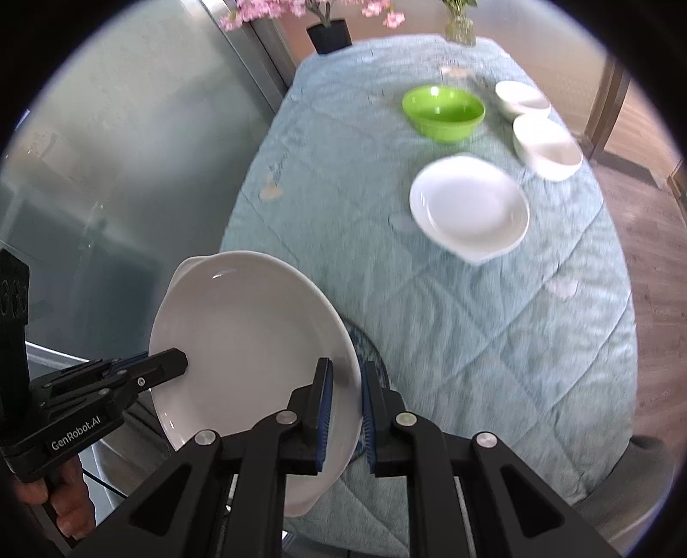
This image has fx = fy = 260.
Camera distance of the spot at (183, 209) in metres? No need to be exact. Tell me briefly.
About 0.68 m from the camera.
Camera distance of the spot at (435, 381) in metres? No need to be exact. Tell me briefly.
About 0.25 m from the camera.
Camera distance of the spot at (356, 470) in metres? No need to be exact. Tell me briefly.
About 0.24 m from the camera.
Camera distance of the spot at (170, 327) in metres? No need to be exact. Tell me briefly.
About 0.15 m from the camera.
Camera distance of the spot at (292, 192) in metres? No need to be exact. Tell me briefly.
About 0.38 m from the camera.
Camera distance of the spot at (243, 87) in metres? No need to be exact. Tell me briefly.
About 0.67 m from the camera.
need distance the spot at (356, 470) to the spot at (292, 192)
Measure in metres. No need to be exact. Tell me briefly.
They're about 0.39 m apart.
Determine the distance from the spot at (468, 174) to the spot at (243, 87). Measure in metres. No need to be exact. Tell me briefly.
approx 0.87 m
